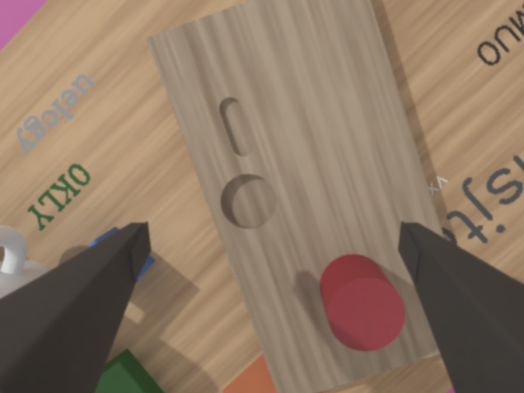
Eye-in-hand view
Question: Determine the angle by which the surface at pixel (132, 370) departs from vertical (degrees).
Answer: roughly 1 deg

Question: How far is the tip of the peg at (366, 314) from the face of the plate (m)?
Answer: roughly 0.037 m

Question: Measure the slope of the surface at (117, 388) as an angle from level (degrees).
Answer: roughly 0 deg

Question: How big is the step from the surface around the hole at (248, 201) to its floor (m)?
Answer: roughly 0.007 m

